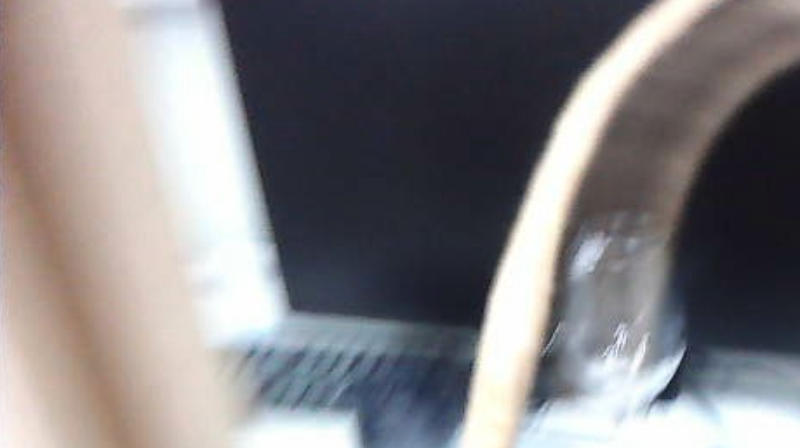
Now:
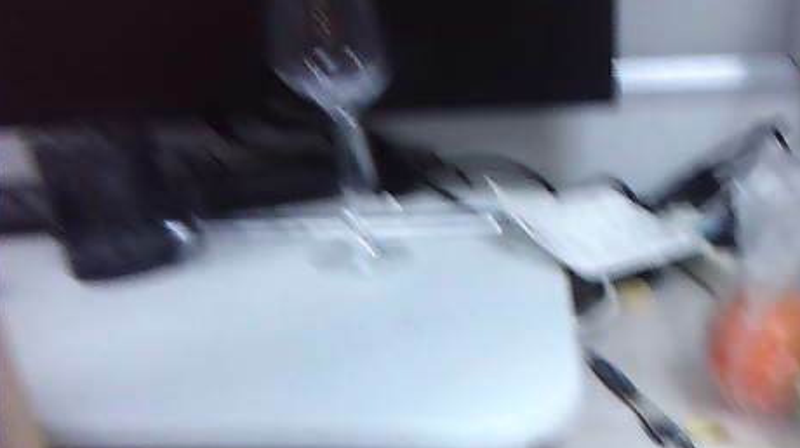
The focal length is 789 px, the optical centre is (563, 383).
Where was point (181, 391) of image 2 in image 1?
out of view
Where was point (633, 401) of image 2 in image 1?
out of view
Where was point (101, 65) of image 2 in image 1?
[403, 289]
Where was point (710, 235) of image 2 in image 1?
out of view
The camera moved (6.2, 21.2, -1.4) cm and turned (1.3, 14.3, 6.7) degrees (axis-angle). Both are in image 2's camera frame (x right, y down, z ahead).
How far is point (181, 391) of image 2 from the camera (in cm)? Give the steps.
In image 1: out of view, so can't triangulate
Estimated depth: about 41.1 cm
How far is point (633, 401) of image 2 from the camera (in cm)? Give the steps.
In image 1: out of view, so can't triangulate
Estimated depth: about 48.7 cm
